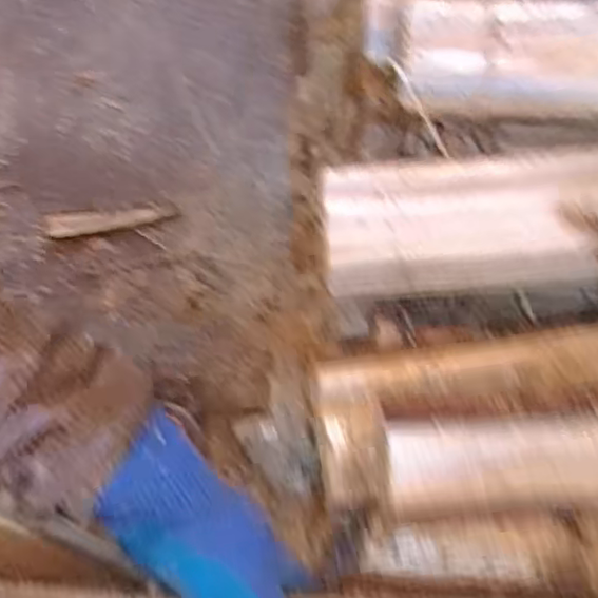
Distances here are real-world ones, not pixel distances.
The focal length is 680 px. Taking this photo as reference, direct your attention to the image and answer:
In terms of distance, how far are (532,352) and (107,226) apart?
101.9cm

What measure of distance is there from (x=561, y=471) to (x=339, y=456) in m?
0.11

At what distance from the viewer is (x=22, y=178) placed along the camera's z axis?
1.26 m

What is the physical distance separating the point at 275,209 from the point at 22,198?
1.578 feet

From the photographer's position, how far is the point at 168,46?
1316mm

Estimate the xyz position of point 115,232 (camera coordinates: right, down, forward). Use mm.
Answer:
(-342, -125, 1248)

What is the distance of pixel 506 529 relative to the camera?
38.4cm

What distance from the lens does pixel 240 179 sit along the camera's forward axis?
1258 millimetres

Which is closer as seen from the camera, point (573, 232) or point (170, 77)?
point (573, 232)

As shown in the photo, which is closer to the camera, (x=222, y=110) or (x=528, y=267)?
(x=528, y=267)

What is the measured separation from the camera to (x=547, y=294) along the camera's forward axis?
1.426ft

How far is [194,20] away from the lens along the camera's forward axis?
1.33 meters

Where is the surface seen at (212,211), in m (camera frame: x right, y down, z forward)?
(-0.161, -0.163, 1.242)

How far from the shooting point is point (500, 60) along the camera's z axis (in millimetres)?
388

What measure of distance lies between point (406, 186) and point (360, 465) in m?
0.15

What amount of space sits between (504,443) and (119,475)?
0.19m

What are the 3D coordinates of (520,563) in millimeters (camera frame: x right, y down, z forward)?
(116, 139, 382)

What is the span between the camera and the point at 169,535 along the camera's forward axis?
33.0 cm

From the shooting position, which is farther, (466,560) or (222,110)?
(222,110)

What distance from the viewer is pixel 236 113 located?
4.188 ft

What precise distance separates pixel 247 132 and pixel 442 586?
102.2cm
